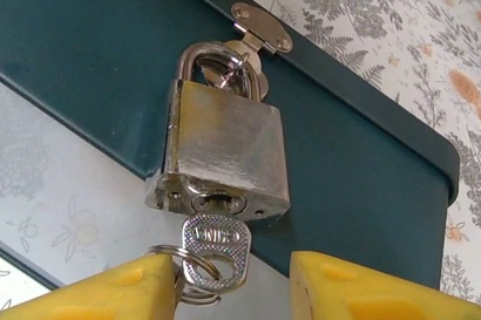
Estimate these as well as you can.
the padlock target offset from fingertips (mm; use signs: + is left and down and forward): 1, -20, 12
